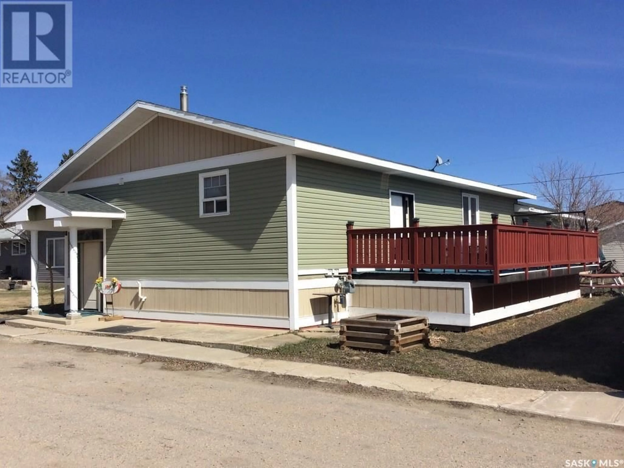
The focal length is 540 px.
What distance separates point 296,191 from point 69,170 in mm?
8270

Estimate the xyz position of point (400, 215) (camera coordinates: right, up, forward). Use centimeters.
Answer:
(245, 52, 1500)

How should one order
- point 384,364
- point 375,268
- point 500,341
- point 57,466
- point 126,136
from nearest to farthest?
point 57,466 → point 384,364 → point 500,341 → point 375,268 → point 126,136

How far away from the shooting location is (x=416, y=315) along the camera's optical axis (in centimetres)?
1119

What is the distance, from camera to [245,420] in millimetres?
5770

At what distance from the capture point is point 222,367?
876 cm

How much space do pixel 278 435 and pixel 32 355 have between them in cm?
672

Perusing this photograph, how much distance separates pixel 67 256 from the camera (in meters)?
16.8

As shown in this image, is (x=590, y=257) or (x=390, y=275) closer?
(x=390, y=275)

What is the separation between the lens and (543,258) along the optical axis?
502 inches

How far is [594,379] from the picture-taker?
7.44m

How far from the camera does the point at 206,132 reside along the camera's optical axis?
13080 mm

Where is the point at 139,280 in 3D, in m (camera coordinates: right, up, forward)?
(-4.66, -1.26, 14.68)

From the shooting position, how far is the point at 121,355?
32.6 ft

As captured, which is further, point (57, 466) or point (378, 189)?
point (378, 189)

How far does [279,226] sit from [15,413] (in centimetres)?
660

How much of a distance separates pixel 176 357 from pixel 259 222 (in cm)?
375

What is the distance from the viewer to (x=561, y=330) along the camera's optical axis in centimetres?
1129

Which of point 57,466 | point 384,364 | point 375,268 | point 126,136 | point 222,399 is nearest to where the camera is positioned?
point 57,466

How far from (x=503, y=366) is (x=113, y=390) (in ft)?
18.5

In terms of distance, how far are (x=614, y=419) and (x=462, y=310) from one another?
16.3 feet

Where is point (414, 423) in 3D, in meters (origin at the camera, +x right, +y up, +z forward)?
(1.08, -1.99, 5.71)

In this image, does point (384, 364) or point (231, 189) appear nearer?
point (384, 364)
